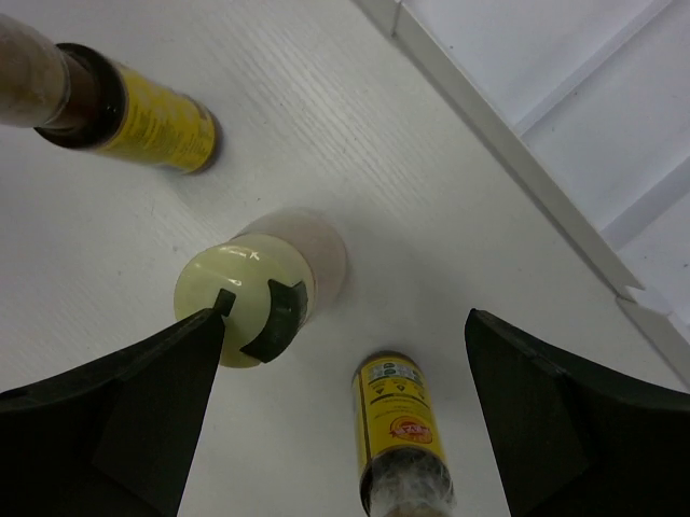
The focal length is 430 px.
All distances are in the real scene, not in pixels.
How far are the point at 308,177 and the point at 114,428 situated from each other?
0.19m

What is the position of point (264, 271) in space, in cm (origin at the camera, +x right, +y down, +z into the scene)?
(-2.6, 0.5, 14.4)

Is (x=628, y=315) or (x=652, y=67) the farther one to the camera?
(x=628, y=315)

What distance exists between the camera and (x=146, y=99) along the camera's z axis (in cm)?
16.2

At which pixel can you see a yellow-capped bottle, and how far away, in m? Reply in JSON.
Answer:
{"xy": [250, 297], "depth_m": 0.142}

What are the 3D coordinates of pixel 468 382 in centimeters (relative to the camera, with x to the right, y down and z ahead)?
(8.0, 7.9, 26.5)

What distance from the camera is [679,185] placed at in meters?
0.24

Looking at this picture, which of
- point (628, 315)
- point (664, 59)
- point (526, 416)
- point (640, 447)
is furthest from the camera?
point (628, 315)

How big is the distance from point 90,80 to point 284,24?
135mm

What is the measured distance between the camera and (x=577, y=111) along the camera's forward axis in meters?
0.24

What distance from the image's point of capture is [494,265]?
254mm

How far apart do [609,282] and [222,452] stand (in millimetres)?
264

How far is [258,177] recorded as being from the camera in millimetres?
250

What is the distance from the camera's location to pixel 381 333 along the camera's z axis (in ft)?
0.86

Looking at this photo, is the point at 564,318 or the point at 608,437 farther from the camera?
the point at 564,318

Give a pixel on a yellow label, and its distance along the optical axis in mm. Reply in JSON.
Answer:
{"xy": [396, 425], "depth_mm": 181}

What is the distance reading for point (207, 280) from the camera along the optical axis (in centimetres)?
14.4

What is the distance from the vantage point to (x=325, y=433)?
272 millimetres

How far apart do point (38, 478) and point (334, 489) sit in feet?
0.82
